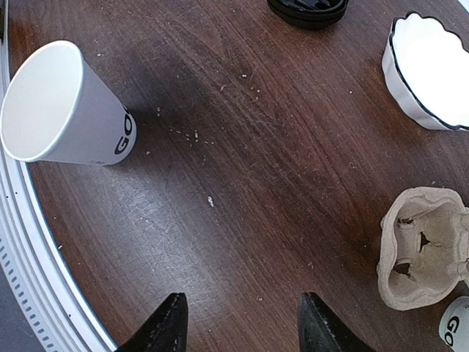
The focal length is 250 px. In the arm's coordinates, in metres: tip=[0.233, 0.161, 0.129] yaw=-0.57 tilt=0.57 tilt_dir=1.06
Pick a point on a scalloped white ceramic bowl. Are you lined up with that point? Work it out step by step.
Scalloped white ceramic bowl: at (426, 60)
Where the gripper would land: (247, 256)
Gap right in the image ≈ 0.221 m
Gap up in the image ≈ 0.202 m
Image right, in the arm's axes = (cos(yaw), sin(yaw)) = (cos(-0.57), sin(-0.57)) = (0.842, -0.540)
Image up, in the arm's axes = (-sin(yaw), cos(yaw)) = (0.540, 0.842)
Move = gap right × image right + gap up × image up = 0.221 × (0.842, -0.540) + 0.202 × (0.540, 0.842) = (0.295, 0.051) m
Target = tip + move = (0.233, 0.161) + (0.295, 0.051) = (0.528, 0.212) m
Distance to move = √(0.295² + 0.051²) = 0.299 m
Lined up (within 0.02 m)? 0.299 ≥ 0.02, so no
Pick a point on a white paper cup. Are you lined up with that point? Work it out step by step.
White paper cup: at (62, 116)
Where the gripper would land: (247, 256)
Gap right in the image ≈ -0.106 m
Gap up in the image ≈ 0.095 m
Image right, in the arm's axes = (cos(yaw), sin(yaw)) = (cos(-0.57), sin(-0.57)) = (0.842, -0.540)
Image up, in the arm's axes = (-sin(yaw), cos(yaw)) = (0.540, 0.842)
Move = gap right × image right + gap up × image up = -0.106 × (0.842, -0.540) + 0.095 × (0.540, 0.842) = (-0.038, 0.137) m
Target = tip + move = (0.233, 0.161) + (-0.038, 0.137) = (0.195, 0.298) m
Distance to move = √((-0.038)² + 0.137²) = 0.142 m
Lined up (within 0.02 m)? 0.142 ≥ 0.02, so no
